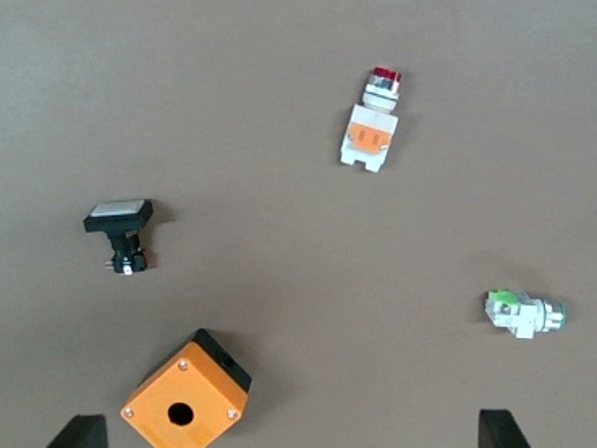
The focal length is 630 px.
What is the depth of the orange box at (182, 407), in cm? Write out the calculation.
True span ≈ 9.6 cm
Edges: (147, 441), (233, 359)
Span in pixels = √((233 - 147)² + (441 - 359)²) = 119 px
Depth = focal length × true span / span in pixels = 630 × 9.6 / 119 = 50.8 cm
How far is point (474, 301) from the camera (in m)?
0.560
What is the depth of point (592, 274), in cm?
55.4
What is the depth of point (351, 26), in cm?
51.8
